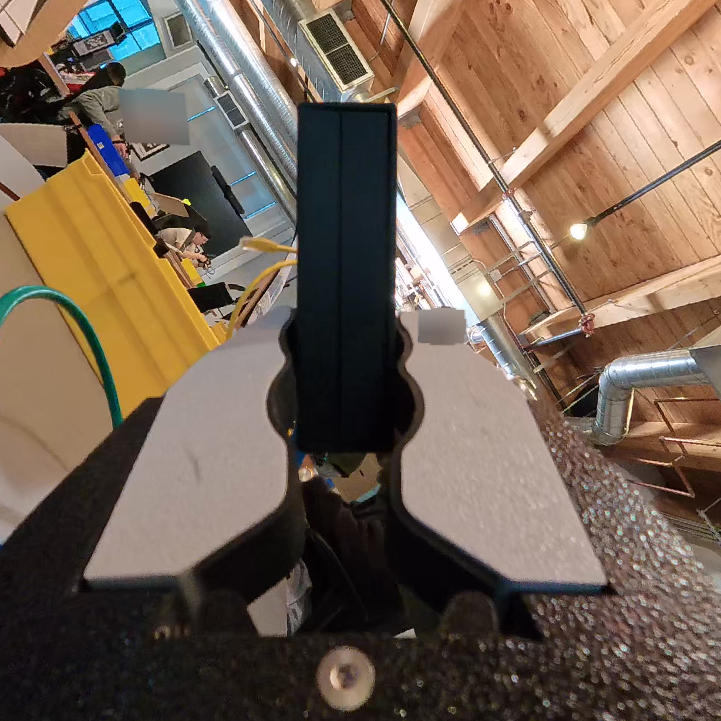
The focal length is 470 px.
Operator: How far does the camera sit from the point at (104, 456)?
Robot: Approximately 7.9cm.
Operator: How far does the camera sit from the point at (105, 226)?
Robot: Approximately 45.7cm.
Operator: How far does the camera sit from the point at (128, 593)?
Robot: Approximately 6.0cm.
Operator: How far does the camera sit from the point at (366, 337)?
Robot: Approximately 11.5cm.
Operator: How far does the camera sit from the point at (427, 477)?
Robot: Approximately 7.7cm.
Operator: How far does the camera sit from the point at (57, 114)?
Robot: Approximately 328.8cm.
